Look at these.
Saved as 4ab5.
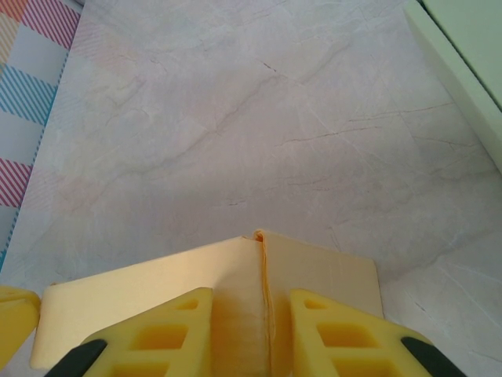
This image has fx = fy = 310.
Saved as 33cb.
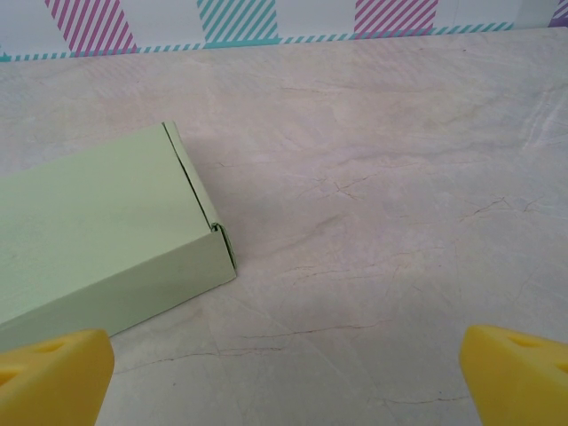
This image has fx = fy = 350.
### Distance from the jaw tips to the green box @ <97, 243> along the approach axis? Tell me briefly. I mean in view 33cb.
Around 71 mm to go.

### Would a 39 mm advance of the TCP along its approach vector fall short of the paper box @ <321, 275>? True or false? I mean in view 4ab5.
false

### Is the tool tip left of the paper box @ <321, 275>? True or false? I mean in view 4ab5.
true

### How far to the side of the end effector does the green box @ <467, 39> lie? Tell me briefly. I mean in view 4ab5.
Approximately 87 mm to the right.

